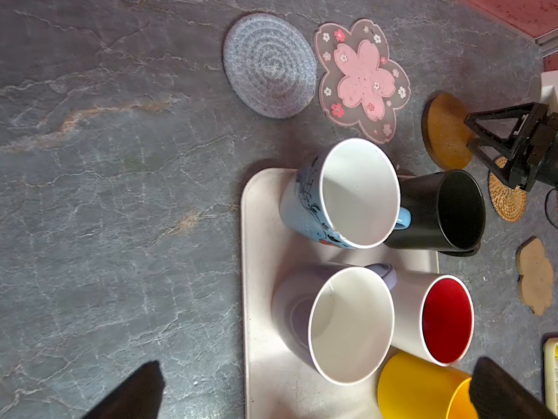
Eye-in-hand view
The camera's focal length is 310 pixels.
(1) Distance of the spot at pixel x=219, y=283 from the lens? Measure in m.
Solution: The spot at pixel x=219, y=283 has a depth from the camera of 0.300 meters.
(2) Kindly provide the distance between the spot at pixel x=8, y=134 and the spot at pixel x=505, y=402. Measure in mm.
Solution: The distance separating the spot at pixel x=8, y=134 and the spot at pixel x=505, y=402 is roughly 320 millimeters.
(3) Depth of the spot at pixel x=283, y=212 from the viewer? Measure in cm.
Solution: From where the picture was taken, the spot at pixel x=283, y=212 is about 31.4 centimeters away.
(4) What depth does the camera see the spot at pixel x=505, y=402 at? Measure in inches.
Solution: The spot at pixel x=505, y=402 lies at roughly 2.9 inches from the camera.
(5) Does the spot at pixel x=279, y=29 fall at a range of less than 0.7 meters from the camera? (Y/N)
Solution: Y
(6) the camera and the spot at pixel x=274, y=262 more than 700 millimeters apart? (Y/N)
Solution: N
